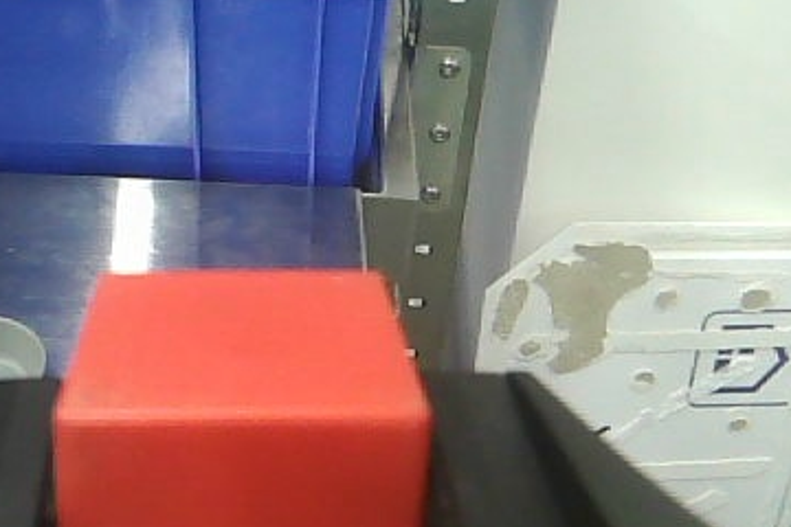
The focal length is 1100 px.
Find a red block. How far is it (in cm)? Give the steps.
Pixel: (244, 422)
Edges: (58, 494), (422, 494)
Span in the image = 422 − 58 = 364 px
Physical span ≈ 3.2 cm
Depth = focal length × physical span ÷ span in the image = 1100 × 3.2 ÷ 364 = 9.7 cm
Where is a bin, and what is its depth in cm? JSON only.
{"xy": [176, 16], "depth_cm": 55.1}
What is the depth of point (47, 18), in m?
0.558
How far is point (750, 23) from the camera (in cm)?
76.6
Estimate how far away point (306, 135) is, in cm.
59.5
